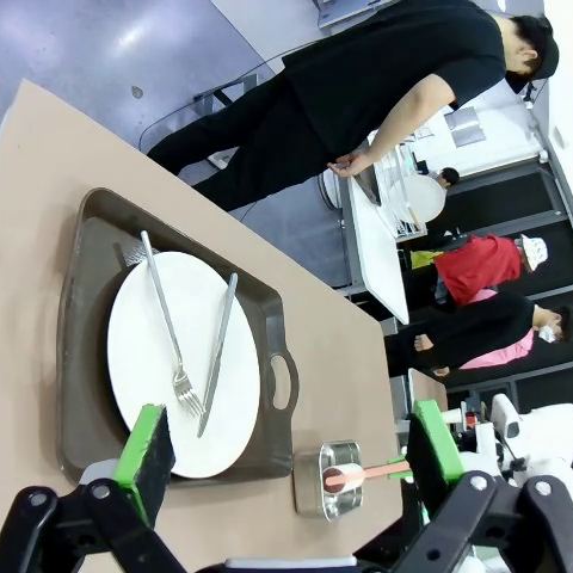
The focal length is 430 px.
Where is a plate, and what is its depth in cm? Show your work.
Location: (160, 359)
Endpoints: (158, 253), (207, 476)
Size in the image = √((207 − 158)² + (476 − 253)²) = 228 px
Actual size ≈ 25.2 cm
Distance from the camera = focal length × actual size ÷ size in the image = 430 × 25.2 ÷ 228 = 47.5 cm
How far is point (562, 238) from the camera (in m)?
3.330
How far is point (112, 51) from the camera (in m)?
1.679
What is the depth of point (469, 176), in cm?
391.1
